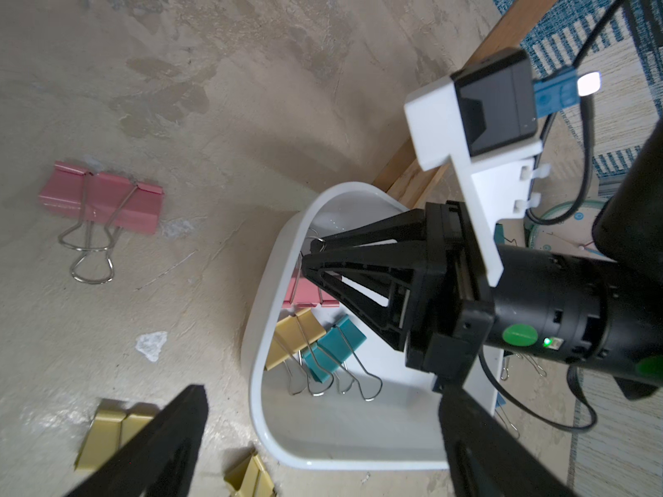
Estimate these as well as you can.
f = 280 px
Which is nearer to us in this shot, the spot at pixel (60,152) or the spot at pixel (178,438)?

spot at pixel (178,438)

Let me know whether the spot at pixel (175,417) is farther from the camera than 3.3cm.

Yes

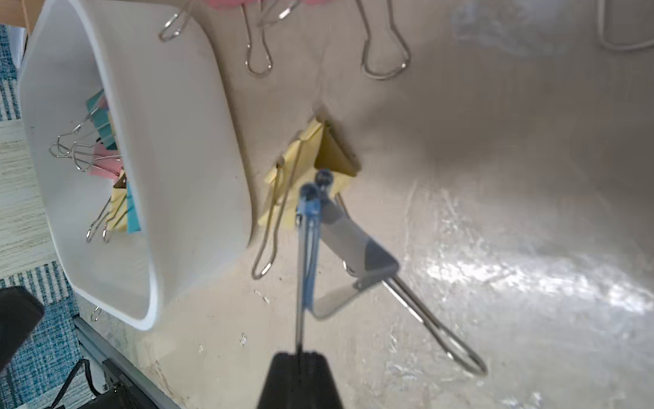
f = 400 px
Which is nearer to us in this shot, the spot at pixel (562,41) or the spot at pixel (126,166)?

spot at pixel (562,41)

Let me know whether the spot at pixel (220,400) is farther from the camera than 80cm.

No

